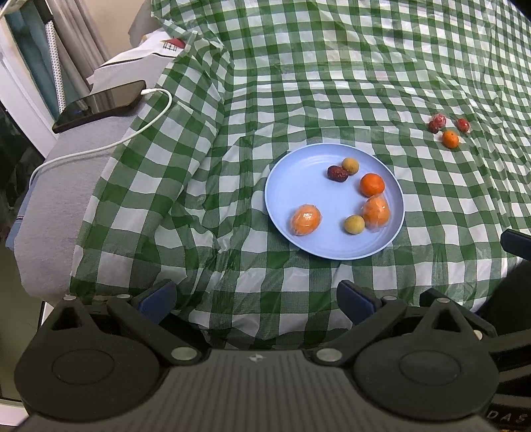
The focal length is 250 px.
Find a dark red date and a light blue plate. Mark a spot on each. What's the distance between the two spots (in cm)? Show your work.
Dark red date: pixel (337, 173), depth ≈ 35.0 cm
Light blue plate: pixel (299, 186), depth ≈ 35.9 cm
Difference across the image ≈ 6.1 cm
Depth difference = 35.9 - 35.0 = 0.9 cm
Distance = √(difference across the image² + depth difference²) = √(6.1² + 0.9²) = 6.2 cm
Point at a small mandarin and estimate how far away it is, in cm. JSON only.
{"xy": [450, 139], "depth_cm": 35.5}
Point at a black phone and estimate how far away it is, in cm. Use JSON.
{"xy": [100, 105], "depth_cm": 28.3}
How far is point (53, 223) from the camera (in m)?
0.195
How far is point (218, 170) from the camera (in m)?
0.390
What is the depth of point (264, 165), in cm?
39.2
